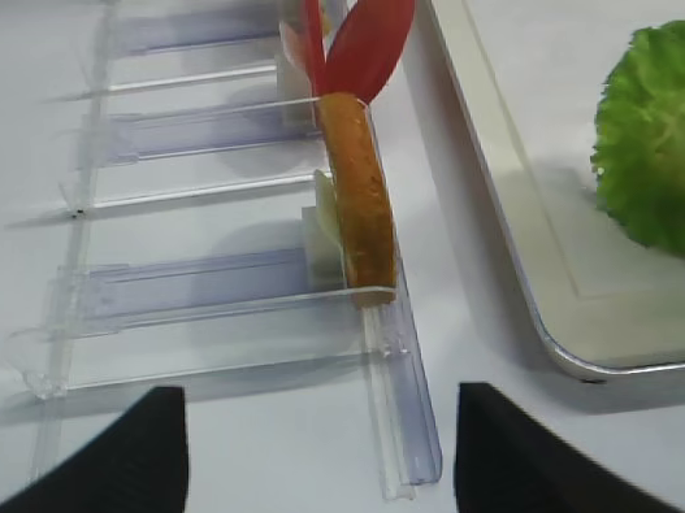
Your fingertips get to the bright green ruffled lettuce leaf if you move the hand 17.7 cm right, 0.8 cm up and 22.3 cm forward.
